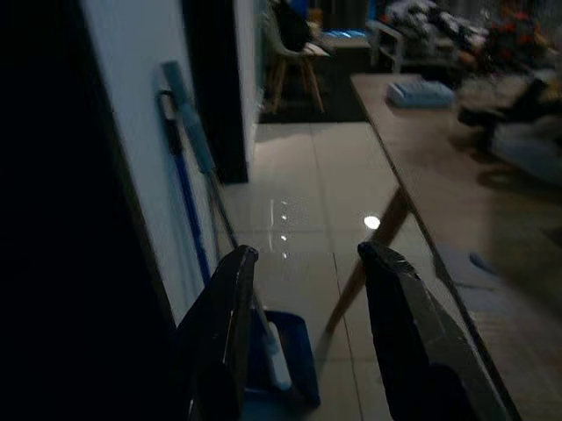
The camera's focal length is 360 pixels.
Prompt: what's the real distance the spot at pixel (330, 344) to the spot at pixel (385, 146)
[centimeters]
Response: 74.2 centimeters.

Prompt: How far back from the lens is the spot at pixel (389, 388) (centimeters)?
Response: 7.7 centimeters.

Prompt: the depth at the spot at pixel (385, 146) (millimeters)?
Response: 498 millimeters.

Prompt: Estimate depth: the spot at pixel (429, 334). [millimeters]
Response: 69 millimeters.

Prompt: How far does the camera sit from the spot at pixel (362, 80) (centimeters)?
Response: 77.3 centimeters.

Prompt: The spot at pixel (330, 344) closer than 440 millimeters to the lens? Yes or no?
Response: No.

